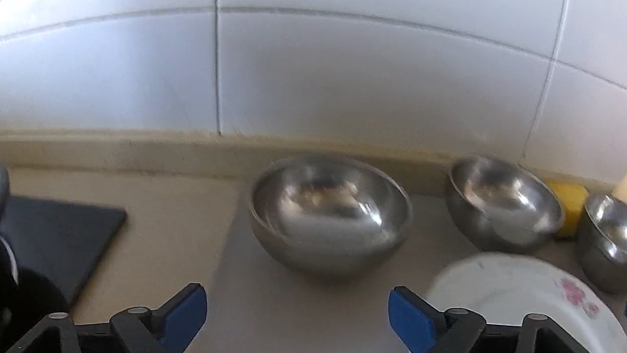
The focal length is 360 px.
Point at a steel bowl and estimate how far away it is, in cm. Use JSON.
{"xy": [332, 218], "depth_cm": 27.9}
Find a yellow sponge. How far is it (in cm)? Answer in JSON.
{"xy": [571, 196], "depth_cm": 31.5}
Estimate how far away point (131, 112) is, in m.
0.35
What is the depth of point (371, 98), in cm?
32.5
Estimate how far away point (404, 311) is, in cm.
11.6
